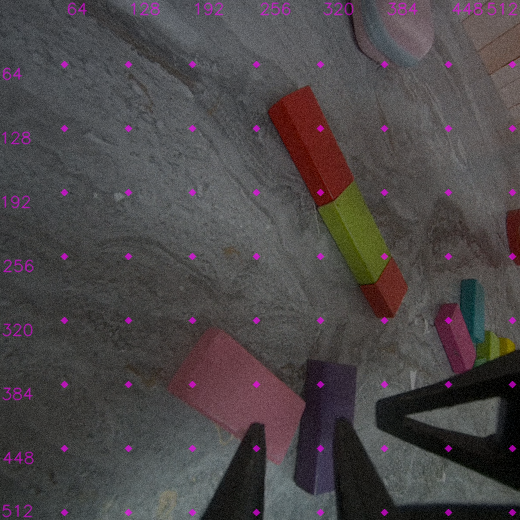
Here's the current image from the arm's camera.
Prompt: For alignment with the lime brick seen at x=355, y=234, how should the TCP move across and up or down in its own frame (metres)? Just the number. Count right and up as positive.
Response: (0.035, 0.021)

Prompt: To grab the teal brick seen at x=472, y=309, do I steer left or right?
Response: right

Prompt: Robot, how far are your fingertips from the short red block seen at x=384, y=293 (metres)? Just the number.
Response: 0.123

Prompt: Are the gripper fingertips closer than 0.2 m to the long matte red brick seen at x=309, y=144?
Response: yes

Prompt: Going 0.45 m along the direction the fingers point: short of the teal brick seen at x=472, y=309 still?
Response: no

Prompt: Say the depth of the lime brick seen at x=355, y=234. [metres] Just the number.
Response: 0.184

